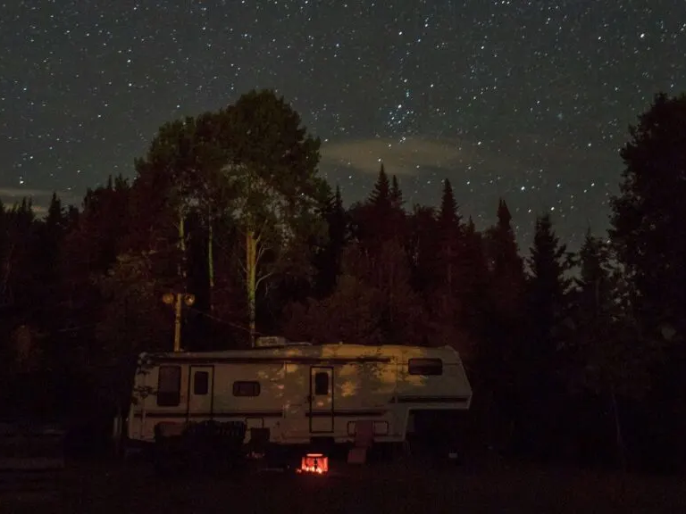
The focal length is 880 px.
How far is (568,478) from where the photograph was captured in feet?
55.8

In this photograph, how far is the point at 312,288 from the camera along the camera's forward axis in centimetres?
3691

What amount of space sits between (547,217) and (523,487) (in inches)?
657

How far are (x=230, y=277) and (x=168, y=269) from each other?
97.6 inches

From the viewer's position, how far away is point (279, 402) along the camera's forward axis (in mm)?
19759

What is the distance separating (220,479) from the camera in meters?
15.8

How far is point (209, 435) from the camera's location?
16250 mm

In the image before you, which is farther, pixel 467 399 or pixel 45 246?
pixel 45 246

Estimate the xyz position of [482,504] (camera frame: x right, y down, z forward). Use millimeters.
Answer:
(2018, 3578, 12629)

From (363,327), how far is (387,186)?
30.7m

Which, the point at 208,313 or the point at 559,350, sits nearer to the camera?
the point at 559,350

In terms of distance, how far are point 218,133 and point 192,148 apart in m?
1.14

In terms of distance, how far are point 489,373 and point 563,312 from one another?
482 inches

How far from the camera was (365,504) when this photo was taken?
12.5 meters

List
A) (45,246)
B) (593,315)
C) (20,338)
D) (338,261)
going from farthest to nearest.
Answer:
(45,246) → (338,261) → (20,338) → (593,315)

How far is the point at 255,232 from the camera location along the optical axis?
109ft

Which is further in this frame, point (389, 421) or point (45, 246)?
point (45, 246)

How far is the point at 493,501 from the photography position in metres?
13.0

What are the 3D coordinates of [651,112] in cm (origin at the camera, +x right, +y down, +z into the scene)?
(1184, -553, 3352)

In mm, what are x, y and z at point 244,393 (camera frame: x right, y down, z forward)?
(-2231, 3100, 19811)

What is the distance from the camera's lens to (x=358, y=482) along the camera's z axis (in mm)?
15483

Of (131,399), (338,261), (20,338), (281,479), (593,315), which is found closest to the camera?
(593,315)

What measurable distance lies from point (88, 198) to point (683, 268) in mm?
37993
